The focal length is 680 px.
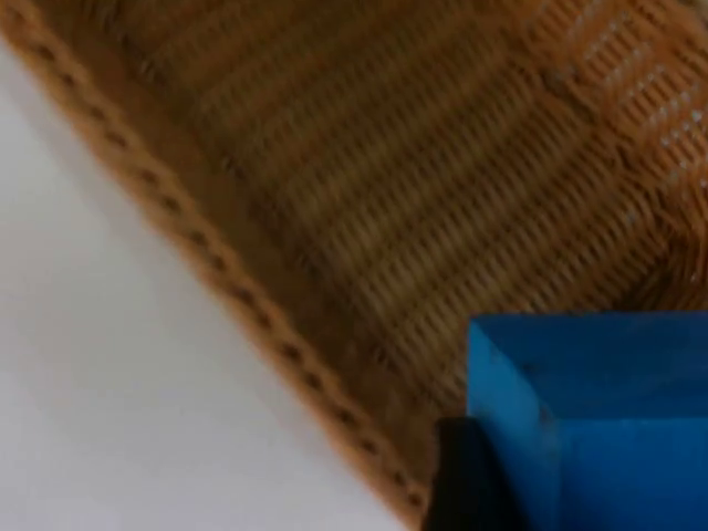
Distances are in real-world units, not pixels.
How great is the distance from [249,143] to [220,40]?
46mm

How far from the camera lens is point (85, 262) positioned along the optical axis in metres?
0.271

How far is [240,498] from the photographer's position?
0.258 meters

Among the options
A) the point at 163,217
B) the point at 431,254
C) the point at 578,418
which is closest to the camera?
the point at 578,418

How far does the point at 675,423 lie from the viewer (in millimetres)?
78

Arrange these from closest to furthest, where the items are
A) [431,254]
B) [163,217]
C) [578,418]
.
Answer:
[578,418] → [163,217] → [431,254]

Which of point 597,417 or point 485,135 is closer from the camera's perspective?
point 597,417

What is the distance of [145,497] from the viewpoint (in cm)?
25.5

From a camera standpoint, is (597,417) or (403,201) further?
(403,201)

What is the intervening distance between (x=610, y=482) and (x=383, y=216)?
201mm

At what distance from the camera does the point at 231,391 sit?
266 mm

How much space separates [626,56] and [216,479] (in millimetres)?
225

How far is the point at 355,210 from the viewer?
0.893 feet

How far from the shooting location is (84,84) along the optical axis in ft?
0.711

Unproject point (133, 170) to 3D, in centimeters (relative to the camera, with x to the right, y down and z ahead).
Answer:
(-7.1, -3.4, 21.4)

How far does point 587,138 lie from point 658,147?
0.028 metres

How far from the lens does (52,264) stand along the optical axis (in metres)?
0.270

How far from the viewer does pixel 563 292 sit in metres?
0.273

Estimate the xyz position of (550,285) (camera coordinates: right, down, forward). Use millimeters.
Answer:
(77, 3, 273)

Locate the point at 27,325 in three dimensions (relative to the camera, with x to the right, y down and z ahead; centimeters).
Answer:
(-12.8, 1.9, 26.4)

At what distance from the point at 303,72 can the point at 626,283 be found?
15.8cm

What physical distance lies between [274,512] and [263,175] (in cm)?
13.1
